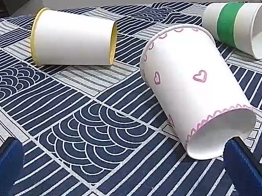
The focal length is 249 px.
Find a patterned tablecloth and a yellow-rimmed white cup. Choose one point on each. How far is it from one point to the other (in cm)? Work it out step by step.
Patterned tablecloth: pixel (82, 130), depth ≈ 20.3 cm
Yellow-rimmed white cup: pixel (73, 44), depth ≈ 26.9 cm
Gap in the image plane ≈ 8.2 cm
Depth gap = 26.9 - 20.3 = 6.6 cm
Straight-line distance = sqrt(gap in the image plane^2 + depth gap^2) = sqrt(8.2^2 + 6.6^2) = 10.5 cm
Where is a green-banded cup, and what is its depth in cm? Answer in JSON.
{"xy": [239, 27], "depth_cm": 27.8}
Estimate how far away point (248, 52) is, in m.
0.287
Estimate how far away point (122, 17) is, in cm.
45.6
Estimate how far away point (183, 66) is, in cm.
16.9
